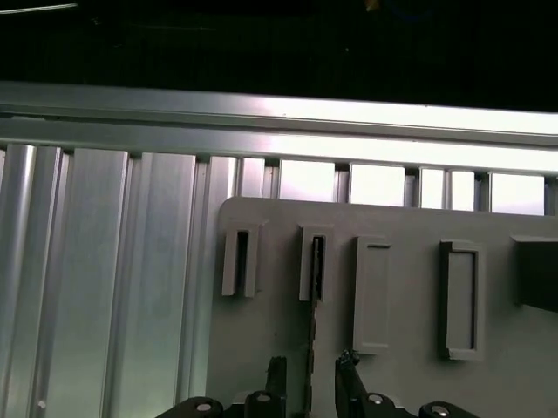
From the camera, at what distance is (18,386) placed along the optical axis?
18.5cm

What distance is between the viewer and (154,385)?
0.609 feet

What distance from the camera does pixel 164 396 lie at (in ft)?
0.607

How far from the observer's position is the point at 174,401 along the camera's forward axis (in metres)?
0.183

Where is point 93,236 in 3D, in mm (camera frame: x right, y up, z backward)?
(-101, -13, -189)

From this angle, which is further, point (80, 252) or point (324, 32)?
point (324, 32)

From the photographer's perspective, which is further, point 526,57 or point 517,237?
point 526,57

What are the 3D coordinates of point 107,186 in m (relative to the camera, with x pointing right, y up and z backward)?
(-0.094, 0.015, -0.191)

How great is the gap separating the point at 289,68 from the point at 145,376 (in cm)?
92.6

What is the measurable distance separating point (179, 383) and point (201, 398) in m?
0.091

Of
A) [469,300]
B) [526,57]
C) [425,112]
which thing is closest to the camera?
[469,300]

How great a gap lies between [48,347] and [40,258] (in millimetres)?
49

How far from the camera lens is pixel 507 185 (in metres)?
0.193

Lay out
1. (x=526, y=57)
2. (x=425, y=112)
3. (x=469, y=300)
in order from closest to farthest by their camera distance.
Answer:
(x=469, y=300) → (x=425, y=112) → (x=526, y=57)

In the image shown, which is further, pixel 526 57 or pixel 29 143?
pixel 526 57

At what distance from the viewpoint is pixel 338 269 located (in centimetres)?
18.3

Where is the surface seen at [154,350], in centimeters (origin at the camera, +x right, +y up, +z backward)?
(-6.7, -7.4, -18.6)

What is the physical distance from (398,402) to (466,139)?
0.148 m

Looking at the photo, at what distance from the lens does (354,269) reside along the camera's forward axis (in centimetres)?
18.1

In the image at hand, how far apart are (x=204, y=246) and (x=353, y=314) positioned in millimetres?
87

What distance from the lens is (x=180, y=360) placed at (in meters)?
0.186

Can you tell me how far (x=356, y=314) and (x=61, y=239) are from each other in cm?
16.4

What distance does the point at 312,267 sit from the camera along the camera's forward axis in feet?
0.533
